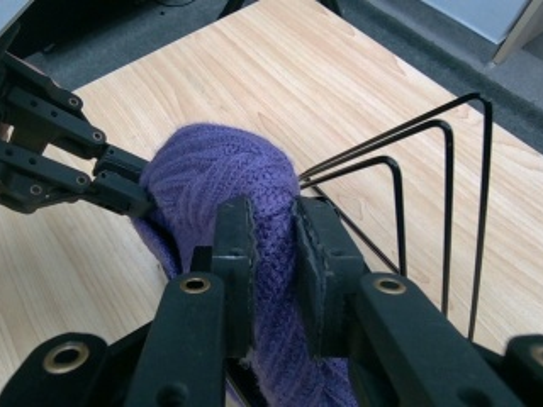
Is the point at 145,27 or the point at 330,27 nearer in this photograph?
the point at 330,27

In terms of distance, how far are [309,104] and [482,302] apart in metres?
0.243

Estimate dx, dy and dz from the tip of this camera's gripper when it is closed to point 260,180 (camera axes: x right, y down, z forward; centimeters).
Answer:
(-0.3, -1.4, 0.5)

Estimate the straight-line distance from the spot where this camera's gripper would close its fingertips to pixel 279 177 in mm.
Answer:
18

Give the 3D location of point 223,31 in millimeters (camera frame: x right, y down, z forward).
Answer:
(-62, -217, 459)

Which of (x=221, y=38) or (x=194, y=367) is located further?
(x=221, y=38)

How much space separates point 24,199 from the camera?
160mm

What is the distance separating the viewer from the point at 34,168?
0.162 metres

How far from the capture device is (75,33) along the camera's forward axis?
1415mm

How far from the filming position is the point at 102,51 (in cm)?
137.3

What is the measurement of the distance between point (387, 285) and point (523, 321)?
0.956ft

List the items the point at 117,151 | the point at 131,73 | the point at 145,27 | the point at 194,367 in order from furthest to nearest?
1. the point at 145,27
2. the point at 131,73
3. the point at 117,151
4. the point at 194,367

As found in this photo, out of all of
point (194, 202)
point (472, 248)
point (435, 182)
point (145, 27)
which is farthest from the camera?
point (145, 27)

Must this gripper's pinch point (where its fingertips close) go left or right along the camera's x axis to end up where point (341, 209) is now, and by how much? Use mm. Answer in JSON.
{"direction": "right", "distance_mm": 63}

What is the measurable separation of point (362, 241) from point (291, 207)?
22.5cm

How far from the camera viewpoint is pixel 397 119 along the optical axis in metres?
0.394

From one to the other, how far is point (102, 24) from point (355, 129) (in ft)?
4.861

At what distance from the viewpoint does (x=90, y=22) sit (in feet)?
4.699

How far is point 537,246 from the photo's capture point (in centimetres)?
33.0

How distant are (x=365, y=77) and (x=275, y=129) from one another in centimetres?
12.7

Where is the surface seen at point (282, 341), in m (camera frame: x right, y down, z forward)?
(0.003, 0.037, 0.099)

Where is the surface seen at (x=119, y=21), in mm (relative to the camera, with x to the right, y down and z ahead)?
(-627, -753, 1466)

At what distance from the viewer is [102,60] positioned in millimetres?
1352

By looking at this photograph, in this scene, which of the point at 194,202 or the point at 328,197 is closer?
the point at 194,202

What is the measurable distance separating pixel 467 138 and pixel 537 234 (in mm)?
110

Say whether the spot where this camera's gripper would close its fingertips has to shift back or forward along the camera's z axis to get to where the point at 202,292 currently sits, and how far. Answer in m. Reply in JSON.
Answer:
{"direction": "back", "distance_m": 0.046}

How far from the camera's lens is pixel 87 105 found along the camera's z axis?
39.4 cm
